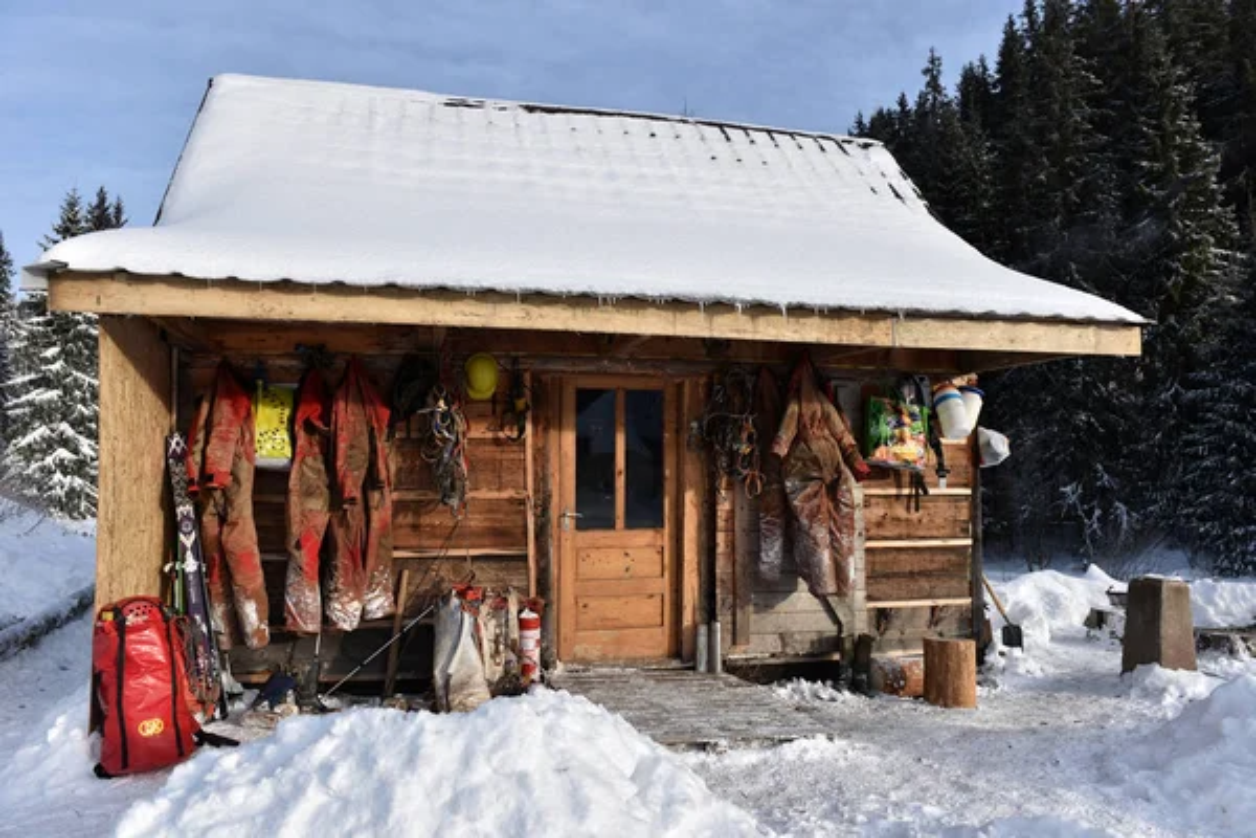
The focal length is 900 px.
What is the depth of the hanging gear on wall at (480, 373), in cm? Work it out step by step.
Opposite edges: (481, 352), (481, 401)
Actual size ≈ 34.0 cm
Size in the image = 401 - 352 = 49 px
Depth = focal length * actual size / size in the image = 900 * 34.0 / 49 = 624.5 cm
